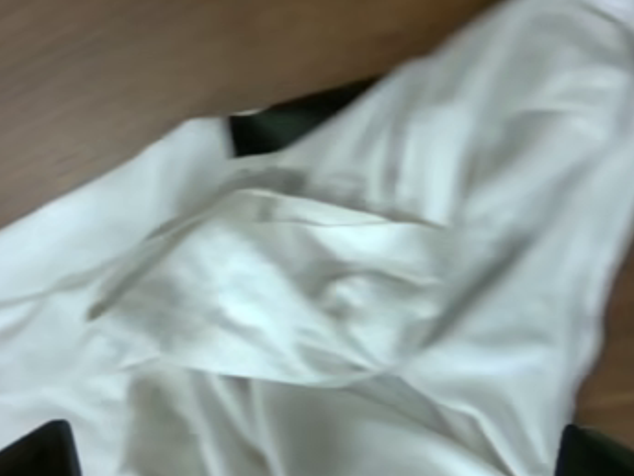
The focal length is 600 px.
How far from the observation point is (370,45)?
25.3 centimetres

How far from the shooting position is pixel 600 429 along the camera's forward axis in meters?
0.246

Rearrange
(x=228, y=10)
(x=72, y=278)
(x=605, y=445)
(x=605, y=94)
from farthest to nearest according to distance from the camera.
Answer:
(x=72, y=278) > (x=228, y=10) > (x=605, y=94) > (x=605, y=445)

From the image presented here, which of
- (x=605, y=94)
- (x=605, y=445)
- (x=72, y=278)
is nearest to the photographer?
(x=605, y=445)

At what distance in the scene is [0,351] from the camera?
35.3 cm

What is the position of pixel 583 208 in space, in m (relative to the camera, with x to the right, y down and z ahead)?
(0.103, -0.011, 0.227)

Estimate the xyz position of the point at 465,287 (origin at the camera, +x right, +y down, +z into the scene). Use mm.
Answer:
(62, 20, 245)

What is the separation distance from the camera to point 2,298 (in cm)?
34.5

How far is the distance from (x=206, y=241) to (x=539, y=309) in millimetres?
138

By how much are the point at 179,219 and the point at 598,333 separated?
19.6 centimetres

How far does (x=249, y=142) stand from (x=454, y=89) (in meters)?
0.101

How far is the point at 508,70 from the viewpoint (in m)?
0.217

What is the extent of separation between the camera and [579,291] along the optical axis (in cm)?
23.7

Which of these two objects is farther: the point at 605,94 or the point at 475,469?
the point at 475,469

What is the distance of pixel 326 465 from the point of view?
0.263 m

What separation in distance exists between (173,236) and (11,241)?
13.5cm

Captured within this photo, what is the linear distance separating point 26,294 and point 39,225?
0.042 meters

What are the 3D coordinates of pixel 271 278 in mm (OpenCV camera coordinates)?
(-18, 16, 236)

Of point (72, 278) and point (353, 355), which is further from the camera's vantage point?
point (72, 278)

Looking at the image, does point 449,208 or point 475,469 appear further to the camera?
point 475,469

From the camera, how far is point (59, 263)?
0.327 m

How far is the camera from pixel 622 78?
0.683 feet
